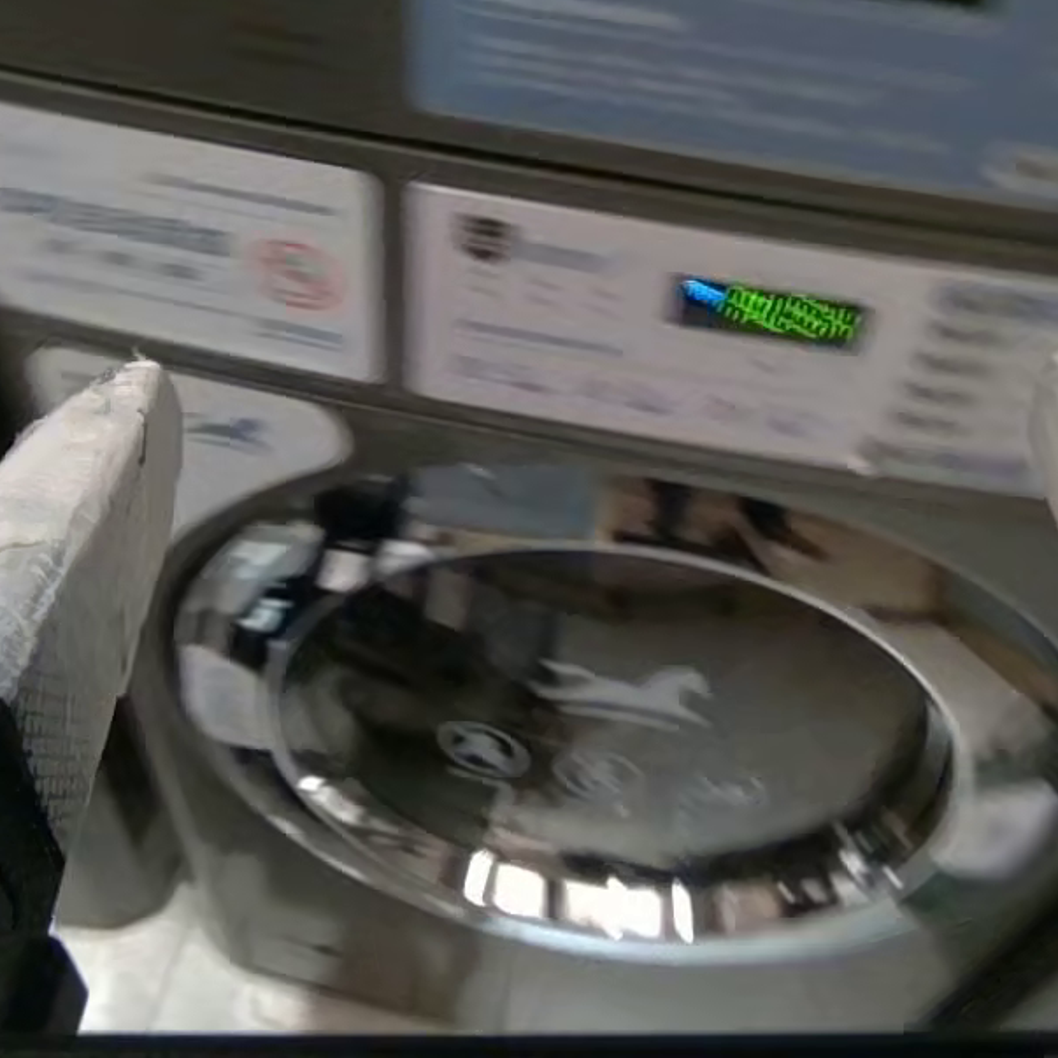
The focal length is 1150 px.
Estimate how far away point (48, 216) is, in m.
0.454
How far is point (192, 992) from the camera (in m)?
1.123
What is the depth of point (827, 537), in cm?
52.6
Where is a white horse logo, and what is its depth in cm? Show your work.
Location: (646, 700)
Endpoints: (534, 691), (688, 699)
Apparent size = √((688 - 534)² + (699 - 691)²) = 154 px
Actual size ≈ 9.1 cm
Distance from the camera = focal length × actual size / apparent size = 1150 × 9.1 / 154 = 68.0 cm
